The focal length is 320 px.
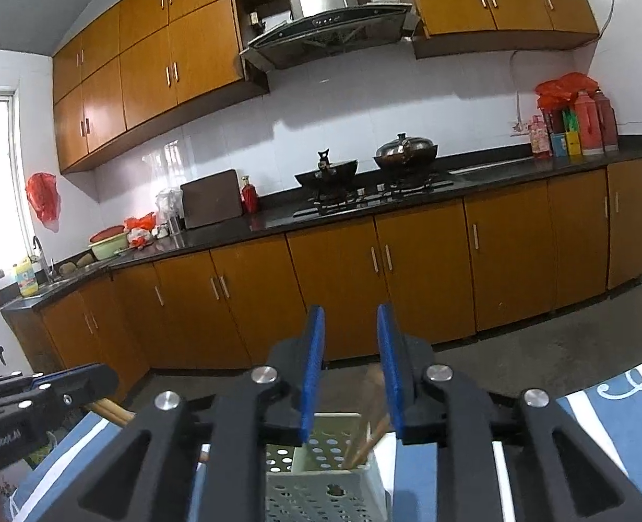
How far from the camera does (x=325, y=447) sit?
0.250 m

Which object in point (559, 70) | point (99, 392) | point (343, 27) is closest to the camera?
point (99, 392)

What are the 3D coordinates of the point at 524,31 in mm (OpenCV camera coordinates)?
(1009, -1149, 1057)

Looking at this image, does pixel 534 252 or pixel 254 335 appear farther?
pixel 254 335

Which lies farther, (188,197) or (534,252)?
(188,197)

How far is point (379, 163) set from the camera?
4.762 feet

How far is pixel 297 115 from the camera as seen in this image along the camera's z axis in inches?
67.53

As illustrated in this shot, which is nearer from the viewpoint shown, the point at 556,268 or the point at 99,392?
the point at 99,392

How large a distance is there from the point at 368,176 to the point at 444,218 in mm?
620

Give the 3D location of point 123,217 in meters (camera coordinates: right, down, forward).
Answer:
(-1.529, -0.297, 2.117)

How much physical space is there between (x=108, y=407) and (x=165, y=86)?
5.843 feet

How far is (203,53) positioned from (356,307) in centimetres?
148.3

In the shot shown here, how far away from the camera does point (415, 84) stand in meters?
1.557

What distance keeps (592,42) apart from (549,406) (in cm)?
221.6

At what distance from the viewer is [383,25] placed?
4.070 ft

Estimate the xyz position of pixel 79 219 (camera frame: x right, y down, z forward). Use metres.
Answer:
(-1.842, -0.265, 1.908)

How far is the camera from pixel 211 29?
4.169 feet

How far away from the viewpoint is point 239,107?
1750 millimetres

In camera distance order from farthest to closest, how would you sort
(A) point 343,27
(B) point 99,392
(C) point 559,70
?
(C) point 559,70, (A) point 343,27, (B) point 99,392

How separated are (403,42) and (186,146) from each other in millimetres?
1496

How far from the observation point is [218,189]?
6.137ft

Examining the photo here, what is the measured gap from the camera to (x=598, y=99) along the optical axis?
1.066 m

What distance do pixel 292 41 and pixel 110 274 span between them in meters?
1.594
